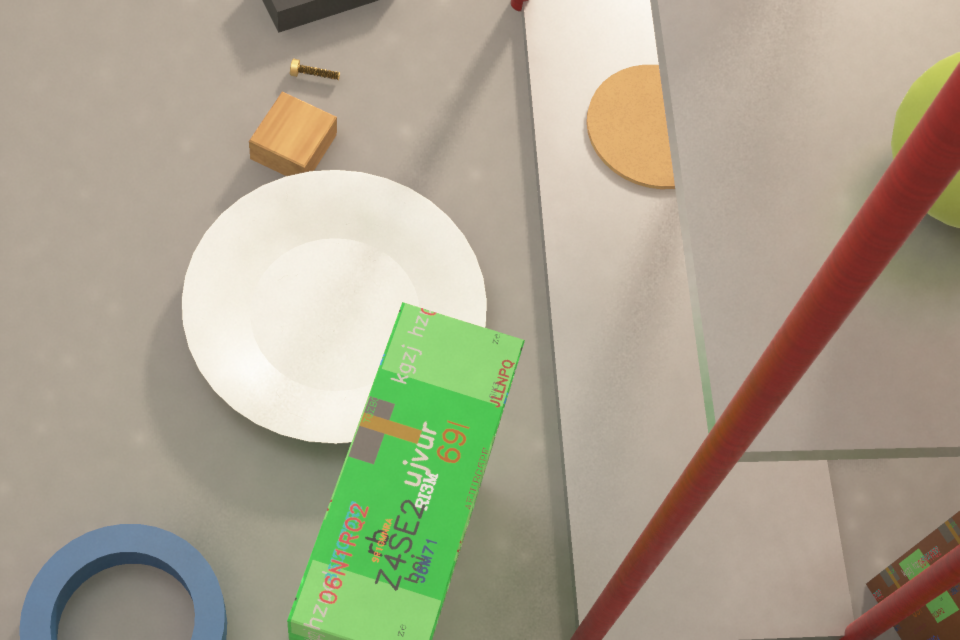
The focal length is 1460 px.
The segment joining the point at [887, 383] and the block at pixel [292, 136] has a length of 0.482 m.
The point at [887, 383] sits 0.548 m from the camera.
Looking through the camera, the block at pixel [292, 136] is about 0.921 m away.
